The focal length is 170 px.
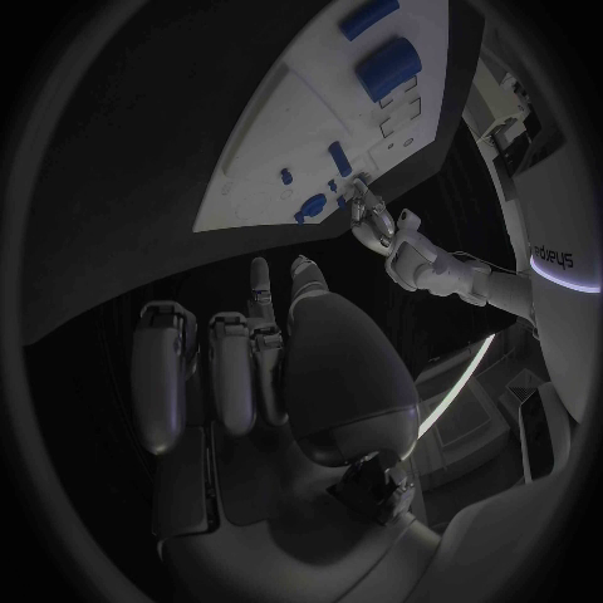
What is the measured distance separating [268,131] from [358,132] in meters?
0.14

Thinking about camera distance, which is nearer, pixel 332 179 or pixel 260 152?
pixel 260 152

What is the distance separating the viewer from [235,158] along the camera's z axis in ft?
0.45

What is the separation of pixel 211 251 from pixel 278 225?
0.16 m

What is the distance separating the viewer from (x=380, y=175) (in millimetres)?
350

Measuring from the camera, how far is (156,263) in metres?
0.23

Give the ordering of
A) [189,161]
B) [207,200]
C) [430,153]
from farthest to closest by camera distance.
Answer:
[430,153] > [207,200] > [189,161]

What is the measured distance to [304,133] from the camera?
0.485 feet

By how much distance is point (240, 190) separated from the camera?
20.2 cm

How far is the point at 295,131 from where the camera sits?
0.460ft

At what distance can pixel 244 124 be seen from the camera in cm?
11.8

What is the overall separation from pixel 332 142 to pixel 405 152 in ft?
0.76

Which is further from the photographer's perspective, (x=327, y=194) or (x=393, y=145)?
(x=327, y=194)

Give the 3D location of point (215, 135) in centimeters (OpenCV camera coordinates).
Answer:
(-7.9, -12.7, 12.0)

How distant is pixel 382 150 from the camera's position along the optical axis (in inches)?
9.24

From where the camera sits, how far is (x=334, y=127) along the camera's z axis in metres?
0.15

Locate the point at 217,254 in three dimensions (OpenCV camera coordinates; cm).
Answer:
(-17.8, -8.3, 34.8)

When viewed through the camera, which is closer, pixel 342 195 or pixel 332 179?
pixel 332 179

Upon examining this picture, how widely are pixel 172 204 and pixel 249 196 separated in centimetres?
10.8

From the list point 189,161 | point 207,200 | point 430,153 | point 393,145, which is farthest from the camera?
point 430,153

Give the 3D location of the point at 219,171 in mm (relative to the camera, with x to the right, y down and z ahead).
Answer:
(-87, -115, 155)

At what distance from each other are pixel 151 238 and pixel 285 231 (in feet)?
1.07

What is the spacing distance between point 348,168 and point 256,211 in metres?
0.17
